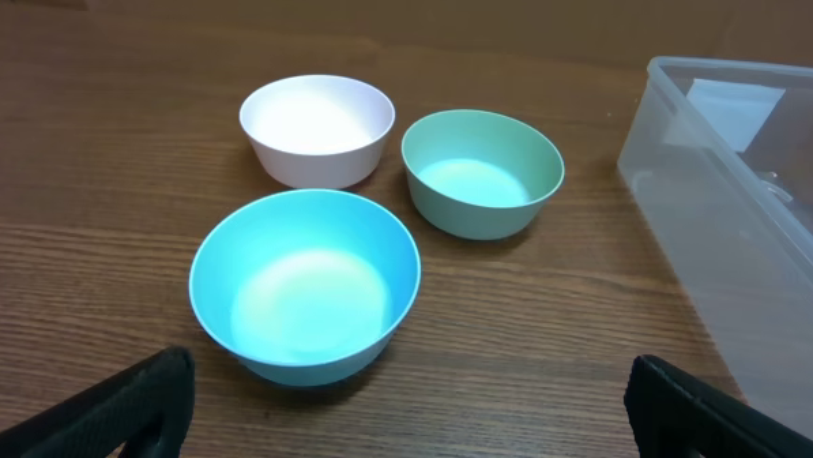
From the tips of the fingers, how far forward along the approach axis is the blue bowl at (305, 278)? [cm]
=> The blue bowl at (305, 278): 16.5cm.
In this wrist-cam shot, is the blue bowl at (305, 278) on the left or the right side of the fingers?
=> Pretty sure it's left.
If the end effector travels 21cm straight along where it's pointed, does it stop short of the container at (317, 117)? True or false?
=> true
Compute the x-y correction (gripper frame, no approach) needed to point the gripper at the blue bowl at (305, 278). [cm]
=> It's 6.9cm to the left and 9.0cm down.
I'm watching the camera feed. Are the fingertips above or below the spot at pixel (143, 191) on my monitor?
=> The fingertips appear below the spot at pixel (143, 191) in the 2D image.
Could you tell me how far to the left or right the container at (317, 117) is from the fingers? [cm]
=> 8.6cm to the left, more or less.
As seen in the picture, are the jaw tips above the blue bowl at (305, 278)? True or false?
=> False.
